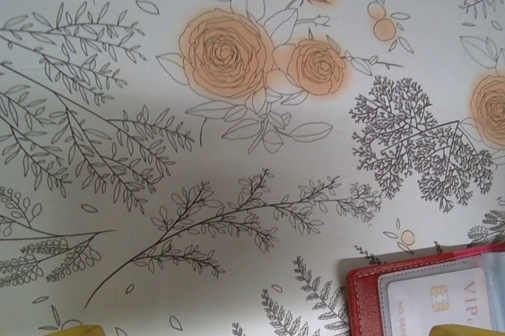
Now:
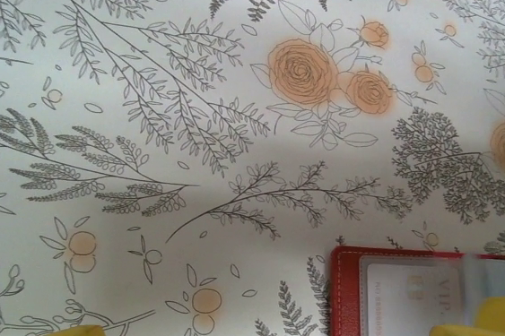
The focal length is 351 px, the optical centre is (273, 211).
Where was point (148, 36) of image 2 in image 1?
[7, 39]
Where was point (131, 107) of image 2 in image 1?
[4, 145]
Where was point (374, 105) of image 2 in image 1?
[324, 83]
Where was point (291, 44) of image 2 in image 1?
[208, 18]
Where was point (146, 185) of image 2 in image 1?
[46, 242]
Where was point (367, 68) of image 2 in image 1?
[311, 35]
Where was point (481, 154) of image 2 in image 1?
[460, 122]
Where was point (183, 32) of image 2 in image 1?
[56, 26]
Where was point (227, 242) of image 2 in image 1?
[161, 292]
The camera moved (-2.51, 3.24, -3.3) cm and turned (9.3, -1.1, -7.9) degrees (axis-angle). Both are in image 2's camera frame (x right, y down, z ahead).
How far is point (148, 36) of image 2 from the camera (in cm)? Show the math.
Match in image 1: (7, 39)
Lens distortion: small
Without the rotation = (7, 39) rotated by (-9.3, 1.1, 7.9) degrees = (55, 76)
Disparity in x = 55 - 148 = -93 px
Pixels from centre = 55 - 273 = -218 px
Depth = (focal length * move right - pixels from centre * move ahead) / disparity = (351 * (-2.51) - (-218) * (-3.3)) / (-93) = (-881.01 - 719.4) / (-93) = -1600.41 / (-93) = 17.2 cm
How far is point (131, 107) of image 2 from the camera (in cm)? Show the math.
Match in image 1: (4, 145)
Lens distortion: small
Without the rotation = (4, 145) rotated by (-9.3, 1.1, 7.9) degrees = (28, 169)
Disparity in x = 28 - 131 = -103 px
Pixels from centre = 28 - 273 = -245 px
Depth = (focal length * move right - pixels from centre * move ahead) / disparity = (351 * (-2.51) - (-245) * (-3.3)) / (-103) = (-881.01 - 808.5) / (-103) = -1689.51 / (-103) = 16.4 cm
